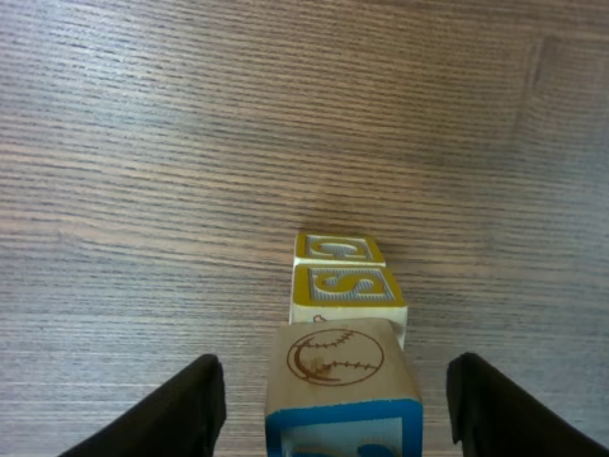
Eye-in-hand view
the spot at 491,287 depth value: 17 centimeters
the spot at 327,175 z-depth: 15 centimeters
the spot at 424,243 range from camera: 16 centimeters
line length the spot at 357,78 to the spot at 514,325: 12 centimeters
